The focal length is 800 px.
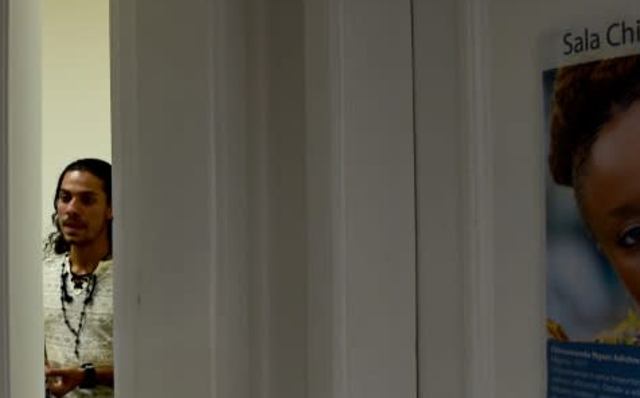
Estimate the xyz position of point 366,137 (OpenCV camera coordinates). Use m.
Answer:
(0.06, -0.08, 1.13)

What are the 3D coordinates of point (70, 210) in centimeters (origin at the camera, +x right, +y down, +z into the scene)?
(-79, 4, 252)

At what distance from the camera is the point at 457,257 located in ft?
3.58

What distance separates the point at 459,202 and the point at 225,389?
0.44m

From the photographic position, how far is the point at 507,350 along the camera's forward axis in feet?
3.37

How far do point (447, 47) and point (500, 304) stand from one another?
0.36 meters

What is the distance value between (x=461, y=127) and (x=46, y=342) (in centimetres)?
179

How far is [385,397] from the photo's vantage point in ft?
3.65

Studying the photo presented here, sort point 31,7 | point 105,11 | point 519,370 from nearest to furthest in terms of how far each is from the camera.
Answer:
point 519,370, point 31,7, point 105,11

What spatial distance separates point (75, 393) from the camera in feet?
7.77

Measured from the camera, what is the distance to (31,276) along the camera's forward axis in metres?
1.21

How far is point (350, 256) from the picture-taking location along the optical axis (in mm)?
1102

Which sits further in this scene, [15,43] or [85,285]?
[85,285]

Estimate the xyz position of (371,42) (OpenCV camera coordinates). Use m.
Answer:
(0.07, -0.22, 1.14)

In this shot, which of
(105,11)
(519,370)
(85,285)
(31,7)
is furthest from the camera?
(105,11)

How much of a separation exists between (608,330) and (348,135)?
0.42m

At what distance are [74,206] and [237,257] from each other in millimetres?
1465

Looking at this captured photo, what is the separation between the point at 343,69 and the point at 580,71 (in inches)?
12.5

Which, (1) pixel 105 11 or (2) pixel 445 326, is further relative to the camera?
(1) pixel 105 11

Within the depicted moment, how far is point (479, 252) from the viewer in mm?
1060

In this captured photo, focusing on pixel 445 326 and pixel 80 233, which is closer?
pixel 445 326

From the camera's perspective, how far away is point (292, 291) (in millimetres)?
1234

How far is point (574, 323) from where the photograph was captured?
0.96 m
